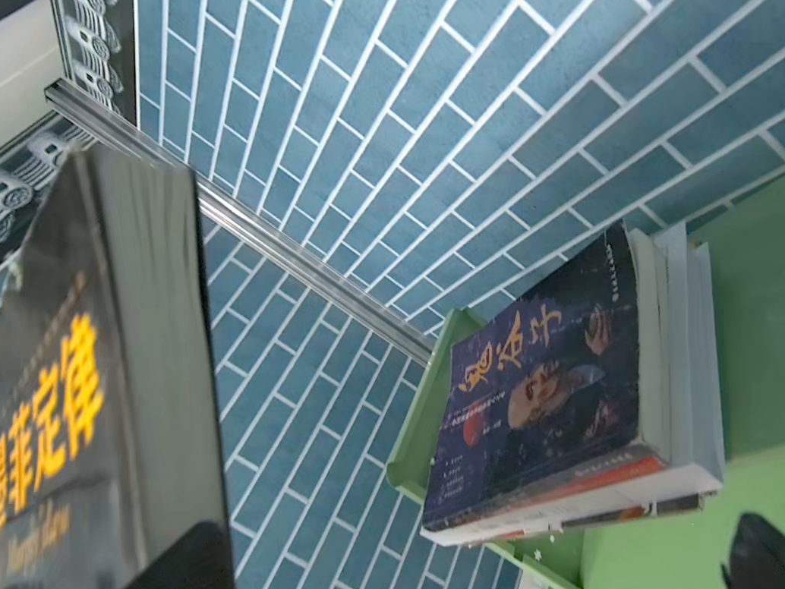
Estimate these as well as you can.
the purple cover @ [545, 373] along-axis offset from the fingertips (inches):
8.4
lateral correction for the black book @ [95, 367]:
left
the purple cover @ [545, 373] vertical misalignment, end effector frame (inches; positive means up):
-5.5
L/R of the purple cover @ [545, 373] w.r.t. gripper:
right
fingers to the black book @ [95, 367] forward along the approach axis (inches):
1.2
